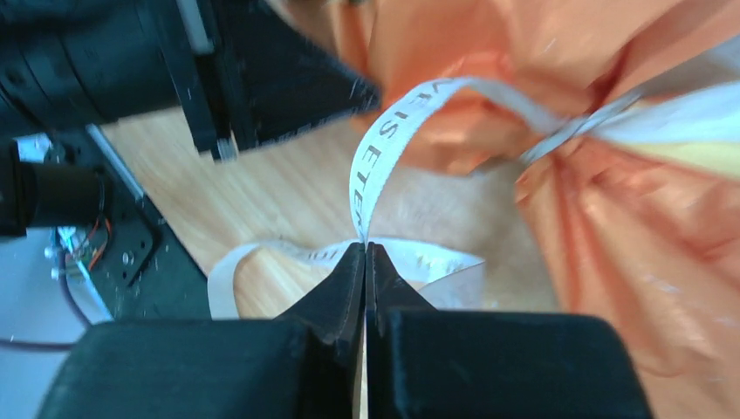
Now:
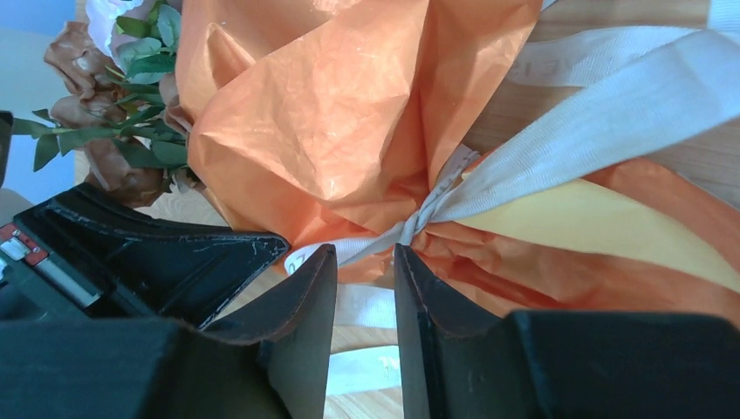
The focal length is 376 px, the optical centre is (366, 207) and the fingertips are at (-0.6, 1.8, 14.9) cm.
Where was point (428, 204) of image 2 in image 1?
[600, 114]
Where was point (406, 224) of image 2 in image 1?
[571, 122]
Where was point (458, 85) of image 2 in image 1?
[691, 23]
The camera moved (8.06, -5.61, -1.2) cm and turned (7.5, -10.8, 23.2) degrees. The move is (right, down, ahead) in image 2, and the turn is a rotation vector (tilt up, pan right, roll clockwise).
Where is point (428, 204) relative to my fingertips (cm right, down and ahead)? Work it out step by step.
Same point in image 1: (600, 114)
Lens distortion: small
With the camera's turn undone = (600, 114) rotated by (-7.5, 10.8, -23.2) degrees = (643, 48)
Shift in x = 643 - 428 = 215 px
Pixels from centre = 643 - 366 = 277 px
Depth = (focal length * move right - pixels from centre * move ahead) / shift = (376 * 8.06 - 277 * (-1.2)) / 215 = (3030.56 - (-332.4)) / 215 = 3362.96 / 215 = 15.6 cm
Right of the camera = (x - centre x) * depth / focal length = (428 - 366) * 15.6 / 376 = 2.6 cm
Down from the camera = (y - centre y) * depth / focal length = (204 - 207) * 15.6 / 376 = -0.1 cm
From the fingertips = (right, down, depth) - fingertips = (2.6, -0.1, 15.6) - (-0.6, 1.8, 14.9) = (3.2, -1.9, 0.7) cm
Is that point where the fingertips would close? no
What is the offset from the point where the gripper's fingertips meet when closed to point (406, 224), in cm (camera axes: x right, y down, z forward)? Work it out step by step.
Same point in image 1: (571, 122)
Lens distortion: small
With the camera's turn undone = (571, 122) rotated by (-7.5, 10.8, -23.2) degrees = (615, 70)
Shift in x = 615 - 406 = 209 px
Pixels from centre = 615 - 366 = 249 px
Depth = (focal length * move right - pixels from centre * move ahead) / shift = (376 * 8.06 - 249 * (-1.2)) / 209 = (3030.56 - (-298.8)) / 209 = 3329.36 / 209 = 15.9 cm
Right of the camera = (x - centre x) * depth / focal length = (406 - 366) * 15.9 / 376 = 1.7 cm
Down from the camera = (y - centre y) * depth / focal length = (224 - 207) * 15.9 / 376 = 0.7 cm
From the fingertips = (right, down, depth) - fingertips = (1.7, 0.7, 15.9) - (-0.6, 1.8, 14.9) = (2.3, -1.1, 1.0) cm
Is that point where the fingertips would close? maybe
